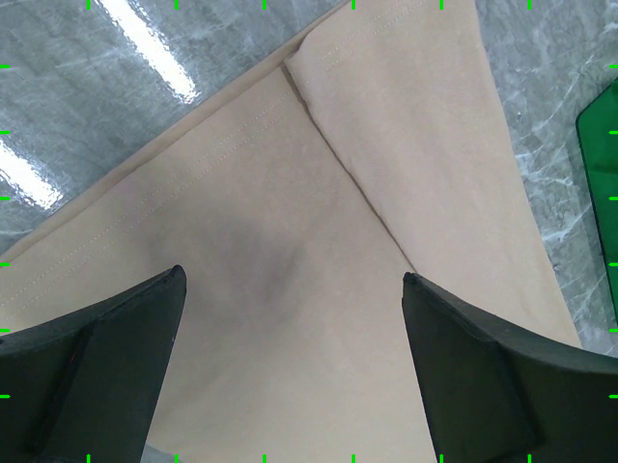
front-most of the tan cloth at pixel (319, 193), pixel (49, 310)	pixel (49, 310)
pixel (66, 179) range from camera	180 mm
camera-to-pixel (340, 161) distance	241 mm
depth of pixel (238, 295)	237 mm
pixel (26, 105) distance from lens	166 mm
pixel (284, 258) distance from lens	243 mm
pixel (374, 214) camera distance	263 mm
